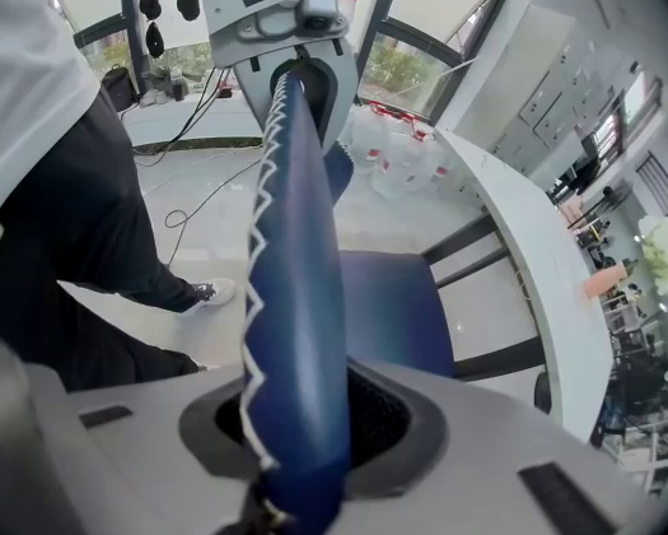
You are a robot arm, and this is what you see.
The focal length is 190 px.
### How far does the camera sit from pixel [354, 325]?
0.402 metres

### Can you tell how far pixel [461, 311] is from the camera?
1.089 metres

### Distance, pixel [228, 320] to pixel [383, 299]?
0.661 metres

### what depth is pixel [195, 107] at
0.857 metres

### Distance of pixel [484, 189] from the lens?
0.276 metres

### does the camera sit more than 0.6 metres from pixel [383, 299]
No

